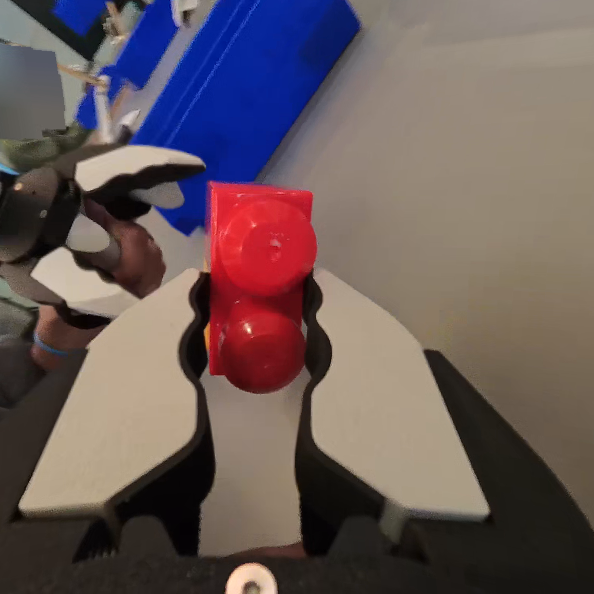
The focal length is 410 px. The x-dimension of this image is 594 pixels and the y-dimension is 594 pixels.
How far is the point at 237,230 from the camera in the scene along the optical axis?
11.0cm

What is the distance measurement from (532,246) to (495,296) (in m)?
0.029

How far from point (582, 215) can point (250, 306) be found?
166 mm

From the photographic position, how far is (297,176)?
15.81 inches

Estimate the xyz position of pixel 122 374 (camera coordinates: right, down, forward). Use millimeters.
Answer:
(-37, 16, 82)

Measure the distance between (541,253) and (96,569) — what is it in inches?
8.46

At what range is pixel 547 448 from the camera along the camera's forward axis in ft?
0.554

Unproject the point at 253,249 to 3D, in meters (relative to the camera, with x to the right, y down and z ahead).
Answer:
(-0.013, -0.012, 0.110)

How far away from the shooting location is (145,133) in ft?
1.848

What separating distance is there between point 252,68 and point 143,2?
372.3 centimetres

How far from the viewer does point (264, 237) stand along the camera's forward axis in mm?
110

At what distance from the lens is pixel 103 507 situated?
5.8cm

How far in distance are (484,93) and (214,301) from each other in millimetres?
244

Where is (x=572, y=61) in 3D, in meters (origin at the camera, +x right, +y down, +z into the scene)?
(0.146, -0.126, 0.243)

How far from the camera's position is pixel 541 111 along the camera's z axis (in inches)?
9.52

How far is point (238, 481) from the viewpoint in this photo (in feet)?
0.893

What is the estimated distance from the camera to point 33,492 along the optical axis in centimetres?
5.9

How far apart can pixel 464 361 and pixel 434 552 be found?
160mm
